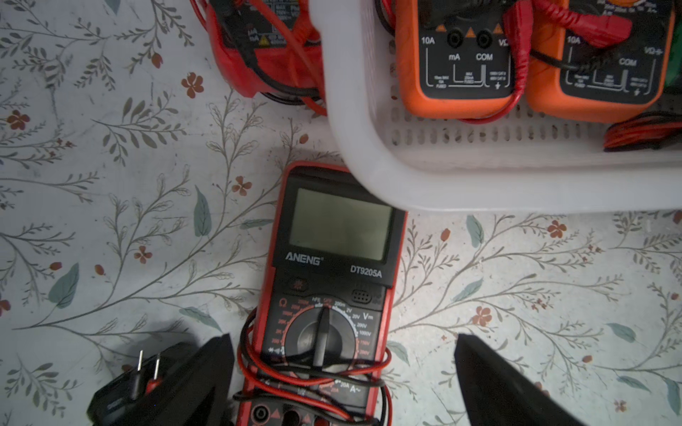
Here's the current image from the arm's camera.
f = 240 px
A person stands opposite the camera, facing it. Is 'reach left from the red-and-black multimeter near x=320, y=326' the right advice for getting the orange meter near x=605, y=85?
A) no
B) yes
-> B
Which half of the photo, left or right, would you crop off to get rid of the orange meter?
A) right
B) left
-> A
